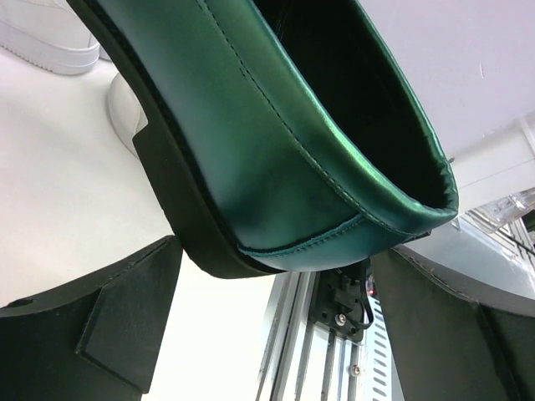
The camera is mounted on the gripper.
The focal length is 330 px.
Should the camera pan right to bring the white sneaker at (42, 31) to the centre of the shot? no
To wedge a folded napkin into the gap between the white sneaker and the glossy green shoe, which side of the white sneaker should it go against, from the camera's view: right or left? right
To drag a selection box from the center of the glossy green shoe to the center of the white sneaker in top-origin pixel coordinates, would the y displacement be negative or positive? negative
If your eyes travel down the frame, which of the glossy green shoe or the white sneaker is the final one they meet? the glossy green shoe
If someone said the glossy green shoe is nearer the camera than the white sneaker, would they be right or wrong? right
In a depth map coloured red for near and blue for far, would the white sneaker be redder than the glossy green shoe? no
